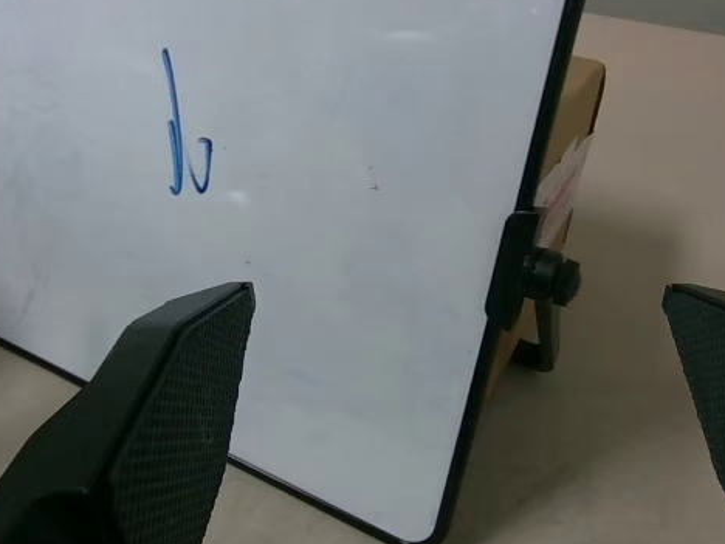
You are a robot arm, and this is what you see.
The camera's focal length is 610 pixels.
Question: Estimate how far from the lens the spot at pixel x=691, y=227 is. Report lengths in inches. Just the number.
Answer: 12.5

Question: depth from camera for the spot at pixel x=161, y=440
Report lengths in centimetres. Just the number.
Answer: 6.9

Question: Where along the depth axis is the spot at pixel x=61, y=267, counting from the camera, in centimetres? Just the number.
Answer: 24.1

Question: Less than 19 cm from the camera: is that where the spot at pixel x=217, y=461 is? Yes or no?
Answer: Yes.

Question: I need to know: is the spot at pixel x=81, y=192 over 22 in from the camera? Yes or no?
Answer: No.

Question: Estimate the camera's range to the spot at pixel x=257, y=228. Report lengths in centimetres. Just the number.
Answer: 20.0

